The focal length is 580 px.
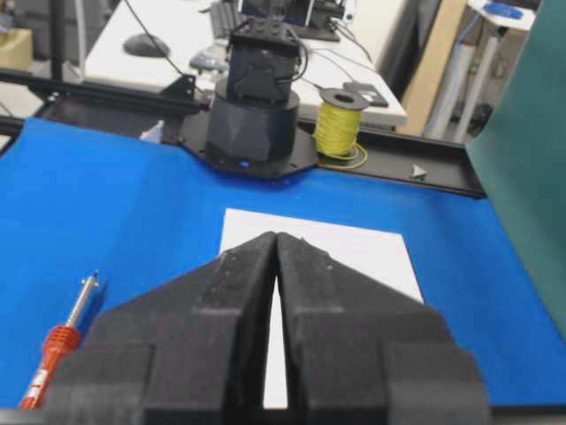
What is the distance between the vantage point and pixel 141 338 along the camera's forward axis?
0.255 ft

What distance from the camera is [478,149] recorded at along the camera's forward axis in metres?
0.882

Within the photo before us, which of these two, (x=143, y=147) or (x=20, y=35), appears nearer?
(x=143, y=147)

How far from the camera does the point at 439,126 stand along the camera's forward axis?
2424 millimetres

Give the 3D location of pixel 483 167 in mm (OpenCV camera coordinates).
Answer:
(304, -79, 857)

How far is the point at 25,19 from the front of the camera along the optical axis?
2826 mm

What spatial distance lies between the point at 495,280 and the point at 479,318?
0.086 m

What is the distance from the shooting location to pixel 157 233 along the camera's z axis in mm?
631

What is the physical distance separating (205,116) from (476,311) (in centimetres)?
47.5

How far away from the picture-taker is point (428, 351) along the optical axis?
7.5 cm

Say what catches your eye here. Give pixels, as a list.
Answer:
- soldering iron (56, 355)
- yellow wire spool (340, 116)

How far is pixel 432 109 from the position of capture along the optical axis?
241.9cm

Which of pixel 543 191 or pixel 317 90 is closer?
pixel 543 191

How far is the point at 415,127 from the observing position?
7.823ft

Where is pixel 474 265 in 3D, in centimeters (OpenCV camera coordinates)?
(23.7, 5.4, 69.9)

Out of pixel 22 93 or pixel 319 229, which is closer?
pixel 319 229

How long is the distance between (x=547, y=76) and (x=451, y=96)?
1747mm

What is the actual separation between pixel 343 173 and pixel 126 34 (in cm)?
67.1
